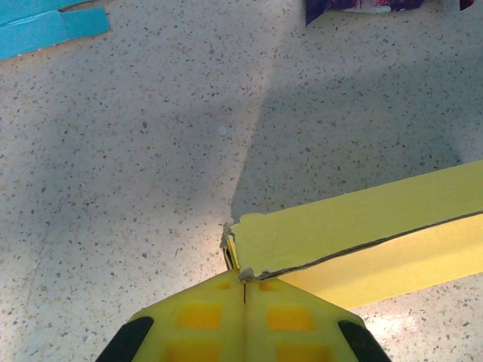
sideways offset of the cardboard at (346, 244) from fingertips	Right: 3.0cm.
